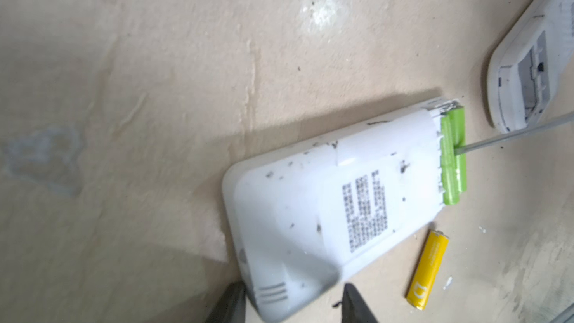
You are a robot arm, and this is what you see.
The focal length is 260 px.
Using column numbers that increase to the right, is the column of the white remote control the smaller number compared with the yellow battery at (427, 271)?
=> yes
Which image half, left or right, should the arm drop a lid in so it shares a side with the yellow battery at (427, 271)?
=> right
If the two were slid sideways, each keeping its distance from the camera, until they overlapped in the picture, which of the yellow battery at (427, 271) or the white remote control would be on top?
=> the white remote control
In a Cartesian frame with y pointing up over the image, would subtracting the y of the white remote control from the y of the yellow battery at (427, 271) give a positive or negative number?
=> negative
